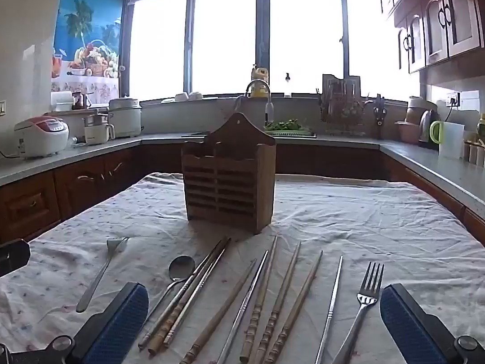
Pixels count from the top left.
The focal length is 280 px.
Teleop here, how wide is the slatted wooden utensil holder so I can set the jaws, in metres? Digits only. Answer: 0.156
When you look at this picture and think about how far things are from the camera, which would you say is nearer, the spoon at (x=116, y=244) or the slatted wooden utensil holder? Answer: spoon
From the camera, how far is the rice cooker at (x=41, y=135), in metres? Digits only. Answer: 1.003
